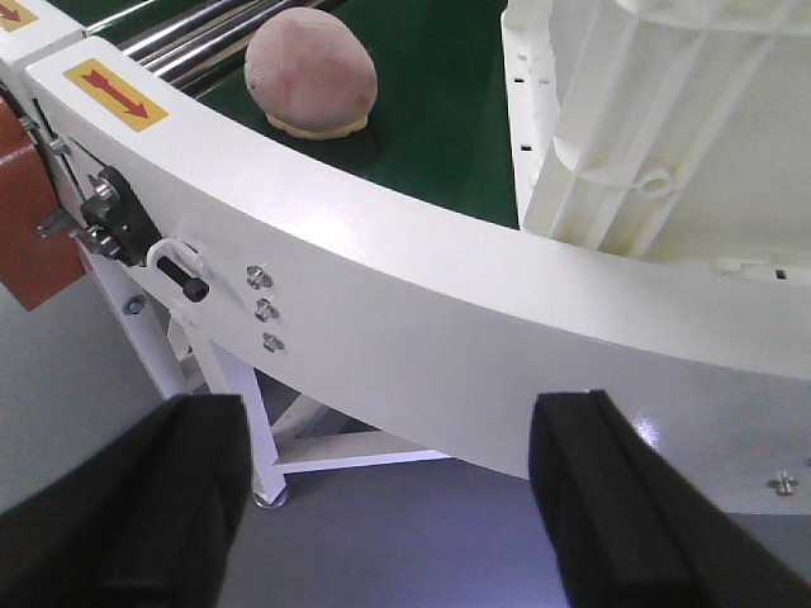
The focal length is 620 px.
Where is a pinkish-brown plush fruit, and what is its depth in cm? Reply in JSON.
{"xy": [311, 76], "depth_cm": 41.1}
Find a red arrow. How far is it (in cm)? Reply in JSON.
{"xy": [94, 79], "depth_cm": 43.4}
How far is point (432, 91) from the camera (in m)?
0.490
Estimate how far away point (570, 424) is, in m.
0.099
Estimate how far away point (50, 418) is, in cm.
115.1
